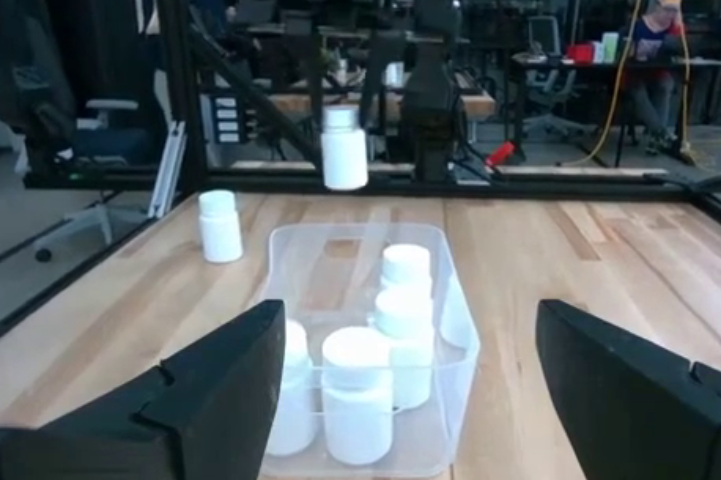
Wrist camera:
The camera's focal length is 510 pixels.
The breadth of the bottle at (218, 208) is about 0.041 m.
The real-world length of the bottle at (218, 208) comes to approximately 0.076 m.
